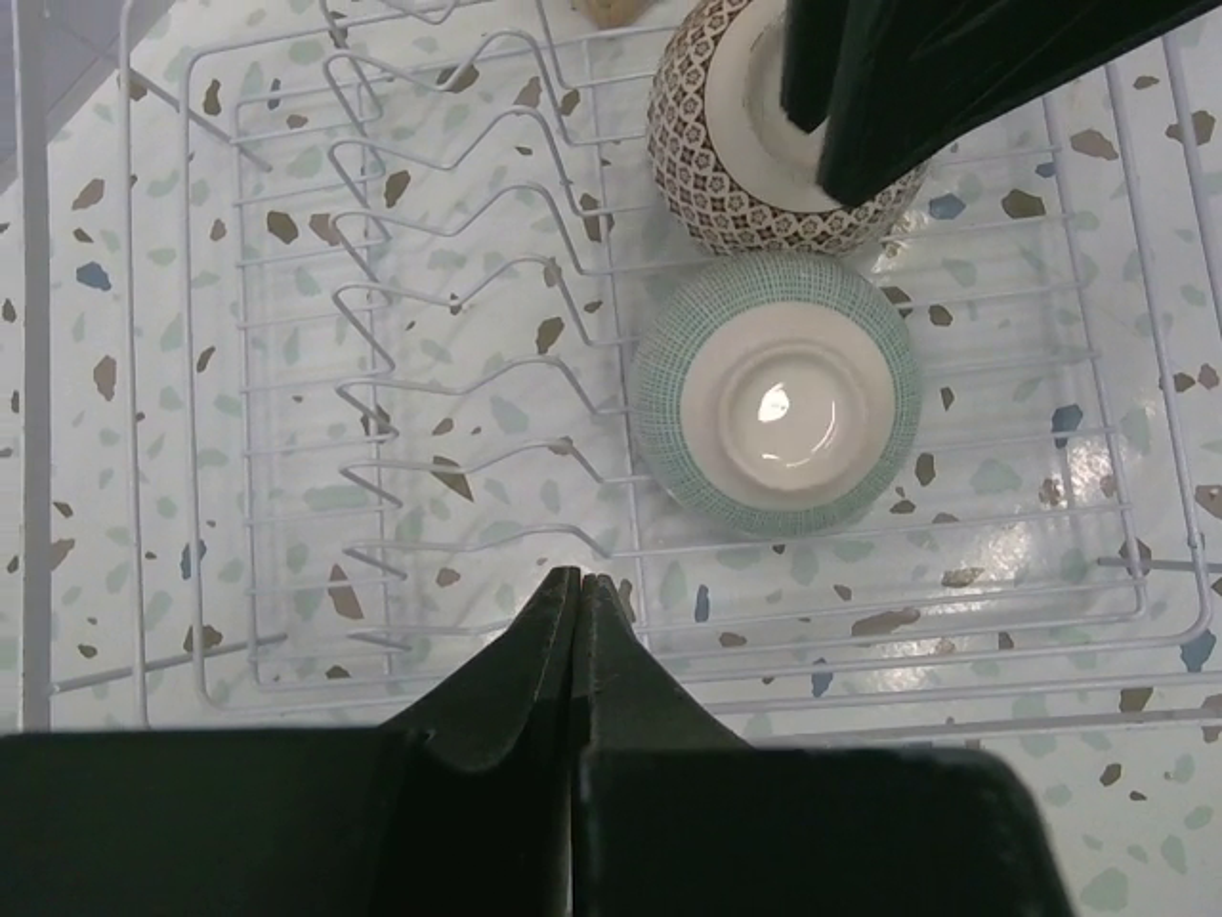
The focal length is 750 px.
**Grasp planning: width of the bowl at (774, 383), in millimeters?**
106 millimeters

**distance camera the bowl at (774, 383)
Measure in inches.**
9.8 inches

